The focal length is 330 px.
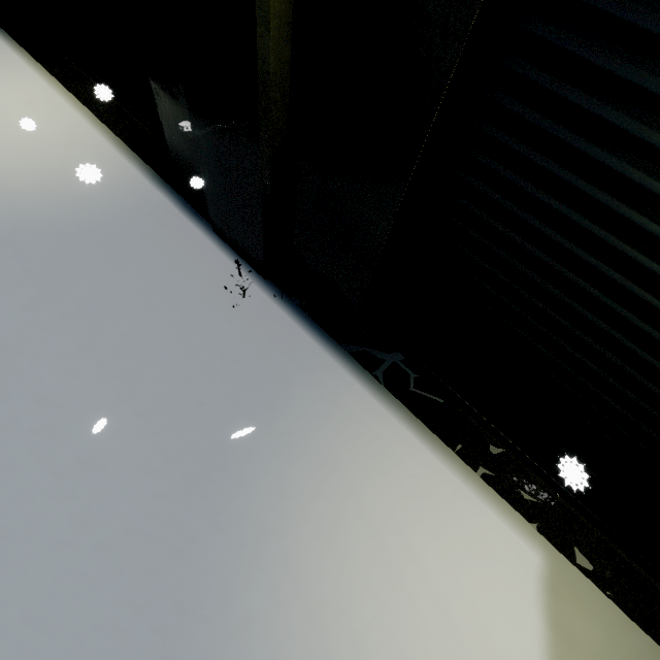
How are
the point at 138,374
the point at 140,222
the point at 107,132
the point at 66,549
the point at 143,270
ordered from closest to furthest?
the point at 66,549 < the point at 138,374 < the point at 143,270 < the point at 140,222 < the point at 107,132

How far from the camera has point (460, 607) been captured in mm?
2371

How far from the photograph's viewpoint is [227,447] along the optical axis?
266 cm

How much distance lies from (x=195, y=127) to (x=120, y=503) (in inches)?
118

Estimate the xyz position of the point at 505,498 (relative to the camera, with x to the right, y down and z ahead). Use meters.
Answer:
(1.56, 1.50, 2.94)

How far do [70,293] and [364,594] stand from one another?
11.8ft

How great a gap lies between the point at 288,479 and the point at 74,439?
167cm

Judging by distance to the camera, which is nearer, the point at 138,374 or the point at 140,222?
the point at 138,374

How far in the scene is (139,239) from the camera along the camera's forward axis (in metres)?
3.57

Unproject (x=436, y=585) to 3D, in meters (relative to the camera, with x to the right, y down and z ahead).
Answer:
(0.78, 1.87, 2.42)

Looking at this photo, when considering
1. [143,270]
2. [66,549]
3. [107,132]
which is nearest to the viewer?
[66,549]

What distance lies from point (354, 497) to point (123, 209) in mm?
3864

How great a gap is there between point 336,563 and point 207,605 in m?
0.89

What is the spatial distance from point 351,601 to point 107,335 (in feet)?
9.57

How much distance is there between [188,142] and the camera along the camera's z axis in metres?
3.44

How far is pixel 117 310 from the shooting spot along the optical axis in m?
3.11

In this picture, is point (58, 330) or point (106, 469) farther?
point (58, 330)

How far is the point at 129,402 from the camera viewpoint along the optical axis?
273 cm

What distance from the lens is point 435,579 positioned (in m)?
2.43

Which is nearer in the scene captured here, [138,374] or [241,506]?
[241,506]

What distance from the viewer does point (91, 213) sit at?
143 inches

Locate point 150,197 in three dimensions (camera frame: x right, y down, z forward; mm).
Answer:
(-2121, -1562, 3889)

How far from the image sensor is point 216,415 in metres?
2.77
